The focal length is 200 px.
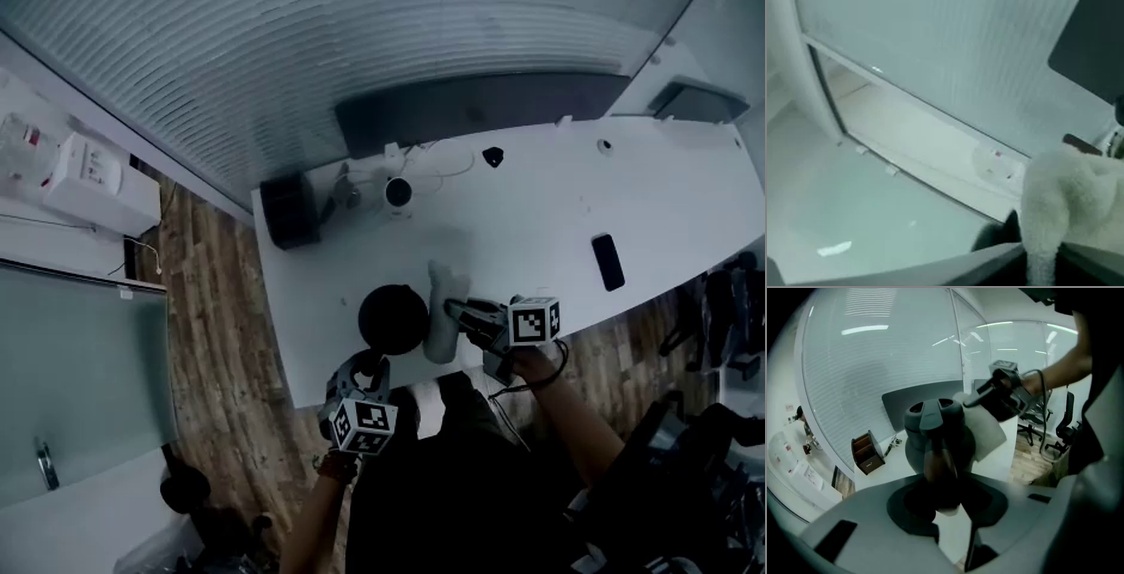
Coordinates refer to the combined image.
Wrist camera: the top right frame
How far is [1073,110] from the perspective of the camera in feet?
1.541

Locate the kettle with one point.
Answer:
(997,235)

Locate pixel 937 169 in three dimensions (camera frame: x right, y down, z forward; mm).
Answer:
(-85, 253, 1973)

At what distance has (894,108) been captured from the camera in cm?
232.9

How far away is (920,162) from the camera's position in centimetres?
199.2

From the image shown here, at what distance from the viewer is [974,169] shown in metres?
1.937

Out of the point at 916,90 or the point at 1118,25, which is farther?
the point at 916,90

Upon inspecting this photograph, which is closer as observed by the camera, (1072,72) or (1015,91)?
(1072,72)

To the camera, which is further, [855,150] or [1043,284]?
[855,150]

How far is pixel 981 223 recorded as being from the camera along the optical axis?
1.588 m

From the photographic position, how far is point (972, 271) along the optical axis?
2.97 inches

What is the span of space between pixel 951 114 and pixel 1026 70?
37.2 cm

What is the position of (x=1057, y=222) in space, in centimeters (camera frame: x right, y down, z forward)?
(5.3, 4.2, 8.4)

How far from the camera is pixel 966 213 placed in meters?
1.647

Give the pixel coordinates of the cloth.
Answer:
(1069,194)

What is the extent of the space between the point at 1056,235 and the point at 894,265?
164.1cm

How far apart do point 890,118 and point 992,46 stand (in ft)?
6.179

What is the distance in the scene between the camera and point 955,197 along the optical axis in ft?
5.828

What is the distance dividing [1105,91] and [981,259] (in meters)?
0.449
